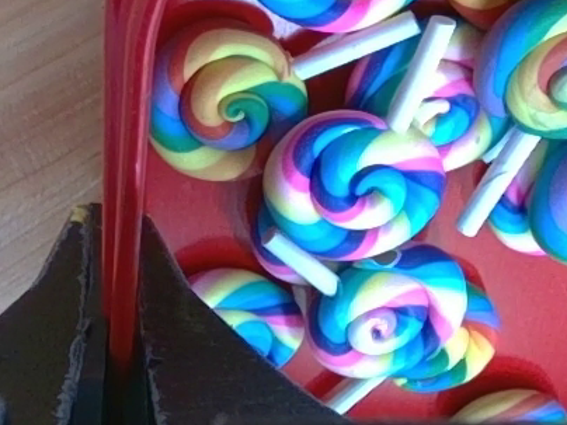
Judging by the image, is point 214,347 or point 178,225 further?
point 178,225

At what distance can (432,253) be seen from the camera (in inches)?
7.00

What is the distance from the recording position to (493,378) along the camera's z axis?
20.6cm

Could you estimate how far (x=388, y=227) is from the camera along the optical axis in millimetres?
163

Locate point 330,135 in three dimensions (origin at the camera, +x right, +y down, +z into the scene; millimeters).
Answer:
(7, -13, 152)

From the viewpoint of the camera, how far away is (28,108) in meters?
0.158

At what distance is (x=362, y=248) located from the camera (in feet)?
0.536

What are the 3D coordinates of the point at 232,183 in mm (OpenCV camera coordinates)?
(-10, -5, 164)

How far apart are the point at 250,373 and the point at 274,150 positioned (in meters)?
0.072

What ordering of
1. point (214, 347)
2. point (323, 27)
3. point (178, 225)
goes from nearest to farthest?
point (214, 347) → point (323, 27) → point (178, 225)

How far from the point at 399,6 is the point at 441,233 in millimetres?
54

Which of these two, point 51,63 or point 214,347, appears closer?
point 214,347

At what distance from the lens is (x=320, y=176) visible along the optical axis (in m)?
0.155

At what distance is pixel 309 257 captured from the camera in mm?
164

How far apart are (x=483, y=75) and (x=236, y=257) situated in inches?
2.14

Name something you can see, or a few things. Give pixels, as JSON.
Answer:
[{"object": "red tray", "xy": [122, 30]}]

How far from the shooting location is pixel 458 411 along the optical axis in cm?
20.8

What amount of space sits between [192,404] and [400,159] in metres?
0.089
